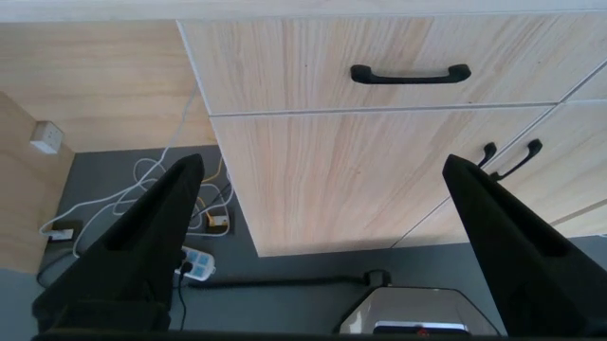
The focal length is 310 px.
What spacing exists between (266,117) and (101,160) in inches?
38.61

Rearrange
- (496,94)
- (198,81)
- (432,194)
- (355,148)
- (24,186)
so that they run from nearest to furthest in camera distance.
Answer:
(198,81)
(496,94)
(355,148)
(432,194)
(24,186)

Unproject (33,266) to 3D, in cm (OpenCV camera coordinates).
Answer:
(-79.4, 28.0, 92.7)

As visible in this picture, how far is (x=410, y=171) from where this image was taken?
21.46 inches

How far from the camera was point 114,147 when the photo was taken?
3.636 ft

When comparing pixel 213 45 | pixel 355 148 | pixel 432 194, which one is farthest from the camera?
pixel 432 194

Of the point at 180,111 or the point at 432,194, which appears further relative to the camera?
the point at 180,111

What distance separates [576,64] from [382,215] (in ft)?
1.482

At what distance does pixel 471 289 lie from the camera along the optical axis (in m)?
0.997

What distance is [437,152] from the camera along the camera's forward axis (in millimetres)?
496

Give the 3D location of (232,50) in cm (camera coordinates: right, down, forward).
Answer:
(-6.4, -11.0, 28.7)

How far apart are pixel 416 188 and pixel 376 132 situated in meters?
0.233

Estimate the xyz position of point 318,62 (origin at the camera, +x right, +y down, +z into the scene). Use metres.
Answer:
(0.014, -0.108, 0.311)

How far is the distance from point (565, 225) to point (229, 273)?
3.492 ft

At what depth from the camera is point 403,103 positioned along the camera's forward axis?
38.1 cm

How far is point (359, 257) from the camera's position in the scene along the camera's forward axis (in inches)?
40.01

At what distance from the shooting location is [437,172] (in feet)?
1.837

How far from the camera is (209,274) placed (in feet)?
3.141

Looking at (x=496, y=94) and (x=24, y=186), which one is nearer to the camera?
(x=496, y=94)

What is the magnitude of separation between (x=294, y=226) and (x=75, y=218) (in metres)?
0.763

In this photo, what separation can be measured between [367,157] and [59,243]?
101.8 centimetres

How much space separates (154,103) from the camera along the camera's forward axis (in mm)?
944
